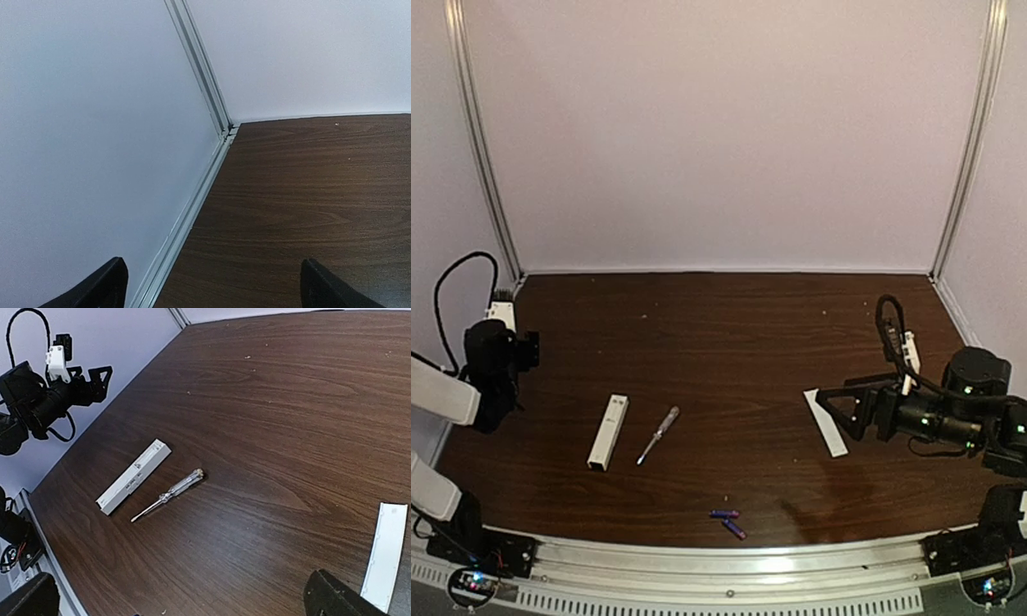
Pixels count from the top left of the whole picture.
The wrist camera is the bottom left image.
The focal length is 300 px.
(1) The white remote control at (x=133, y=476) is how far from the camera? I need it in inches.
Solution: Close to 18.4 in.
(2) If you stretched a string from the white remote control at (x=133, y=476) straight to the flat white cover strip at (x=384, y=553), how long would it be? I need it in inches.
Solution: About 14.5 in, straight-line.
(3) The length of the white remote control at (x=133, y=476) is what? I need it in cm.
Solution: It measures roughly 15.0 cm.
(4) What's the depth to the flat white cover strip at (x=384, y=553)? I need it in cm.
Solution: Close to 20.9 cm.
